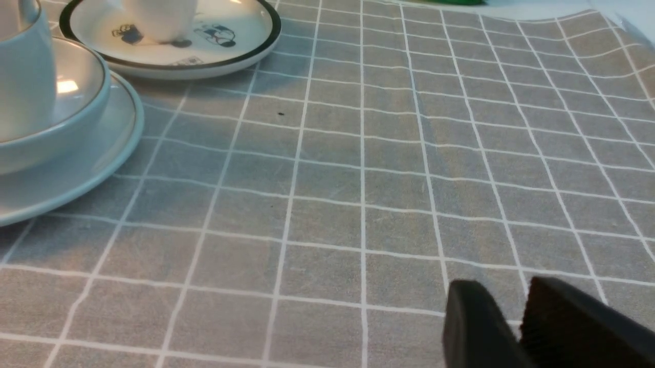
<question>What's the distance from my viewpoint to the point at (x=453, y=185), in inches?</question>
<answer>13.2 inches</answer>
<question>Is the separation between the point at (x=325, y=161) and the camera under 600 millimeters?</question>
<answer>Yes</answer>
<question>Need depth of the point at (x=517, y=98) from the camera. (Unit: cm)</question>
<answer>43.6 centimeters</answer>
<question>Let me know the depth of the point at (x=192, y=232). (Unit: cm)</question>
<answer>27.6 centimeters</answer>
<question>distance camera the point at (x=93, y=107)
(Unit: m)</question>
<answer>0.272 meters</answer>
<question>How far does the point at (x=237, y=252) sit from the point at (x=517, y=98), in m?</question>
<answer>0.307 meters</answer>
